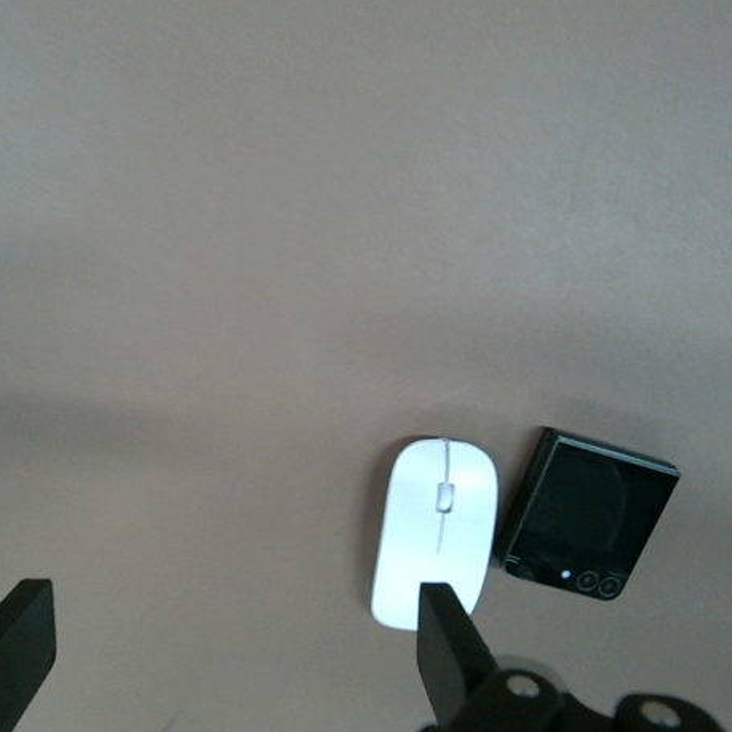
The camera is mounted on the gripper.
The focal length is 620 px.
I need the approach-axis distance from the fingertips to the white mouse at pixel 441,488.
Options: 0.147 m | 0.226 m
0.147 m

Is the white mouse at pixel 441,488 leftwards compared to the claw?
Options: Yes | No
No

